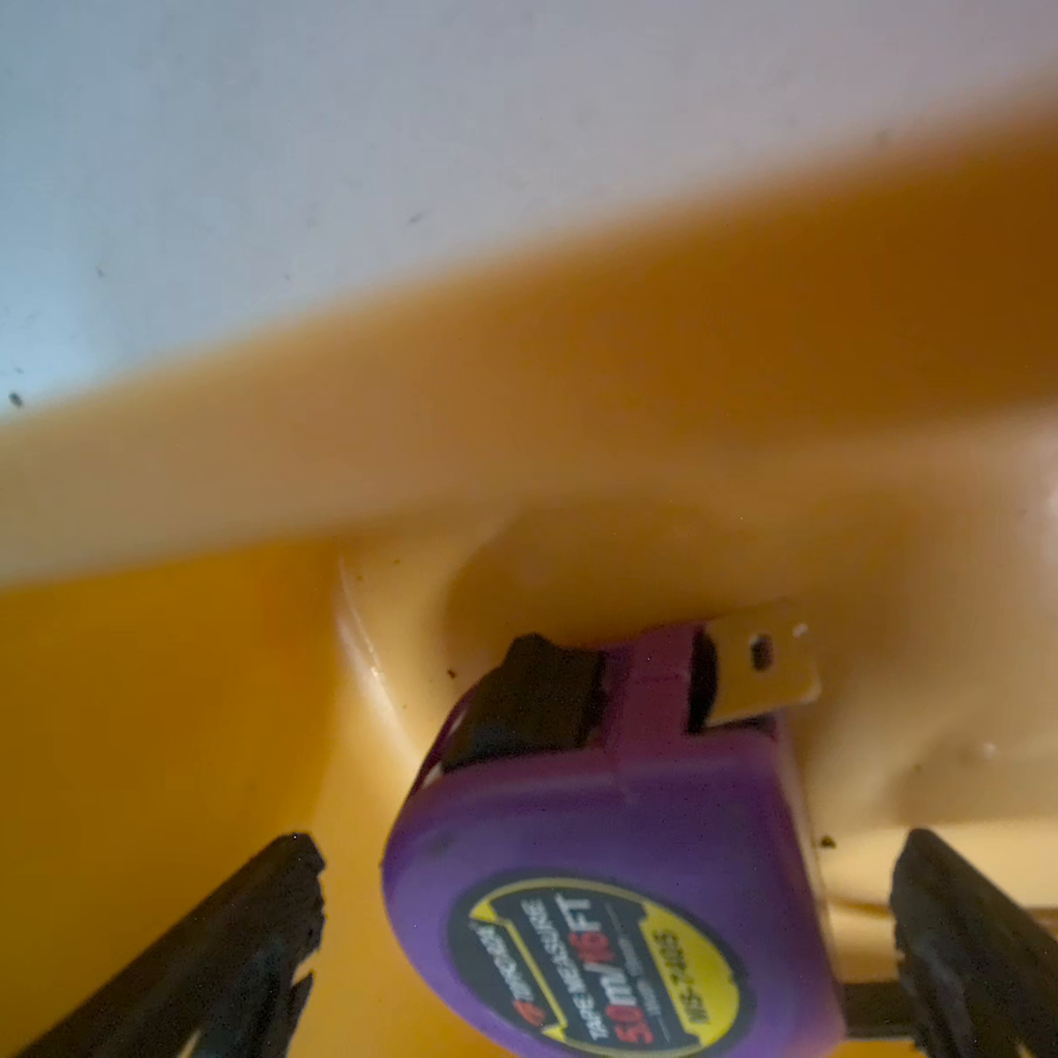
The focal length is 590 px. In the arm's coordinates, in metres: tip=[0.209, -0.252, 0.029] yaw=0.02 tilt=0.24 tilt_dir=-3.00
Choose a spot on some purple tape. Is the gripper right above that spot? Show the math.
Purple tape: pixel (597, 954)
Going straight down, the gripper lands at: (608, 858)
Offset right in the image ≈ 0.002 m
Offset up in the image ≈ 0.001 m
Image right, in the arm's axes = (cos(yaw), sin(yaw)) = (cos(0.02), sin(0.02)) = (1.000, 0.020)
Image up, in the arm's axes = (-sin(yaw), cos(yaw)) = (-0.020, 1.000)
Move = offset right * image right + offset up * image up = 0.002 * (1.000, 0.020) + 0.001 * (-0.020, 1.000) = (0.002, 0.001) m
New position = tip + move = (0.209, -0.252) + (0.002, 0.001) = (0.211, -0.251) m
Length of the move = sqrt(0.002^2 + 0.001^2) = 0.002 m
Lined up (within 0.02 m)? 0.002 < 0.02, so yes
